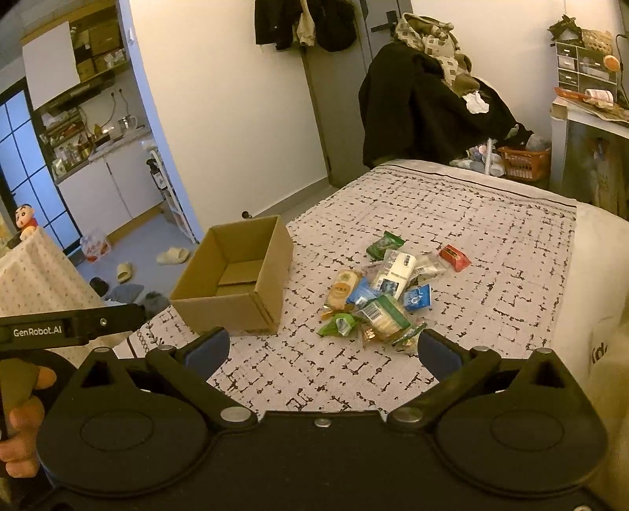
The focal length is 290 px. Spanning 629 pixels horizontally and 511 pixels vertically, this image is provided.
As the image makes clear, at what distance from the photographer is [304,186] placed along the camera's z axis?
1824 mm

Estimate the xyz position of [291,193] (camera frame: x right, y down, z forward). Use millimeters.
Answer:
(-192, -402, 1774)

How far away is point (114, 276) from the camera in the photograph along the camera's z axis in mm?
1599

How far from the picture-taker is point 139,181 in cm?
209.6

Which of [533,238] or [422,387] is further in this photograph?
[533,238]

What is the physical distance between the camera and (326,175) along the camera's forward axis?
190.6 centimetres

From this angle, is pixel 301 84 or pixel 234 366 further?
pixel 301 84

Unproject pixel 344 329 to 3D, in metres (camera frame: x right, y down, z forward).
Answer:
(0.029, 0.092, 0.378)

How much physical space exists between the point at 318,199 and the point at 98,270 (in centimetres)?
171.7

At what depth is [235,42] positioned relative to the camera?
3.841 ft

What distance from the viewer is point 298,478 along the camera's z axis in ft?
0.13

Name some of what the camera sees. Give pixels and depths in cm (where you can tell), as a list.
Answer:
- light green packet (338,325): 39.1 cm
- dark green packet (383,245)
- white-and-blue carton-like pack (395,271): 42.4 cm
- tan biscuit packet (342,291)
- red packet (454,258): 44.5 cm

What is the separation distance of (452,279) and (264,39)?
153.6 cm

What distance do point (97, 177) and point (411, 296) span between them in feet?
8.33

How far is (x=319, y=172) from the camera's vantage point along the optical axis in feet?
6.10

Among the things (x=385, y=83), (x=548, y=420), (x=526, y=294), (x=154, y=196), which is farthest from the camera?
(x=154, y=196)

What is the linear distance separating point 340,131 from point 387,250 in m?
1.39

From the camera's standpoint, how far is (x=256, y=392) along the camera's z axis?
0.35 meters
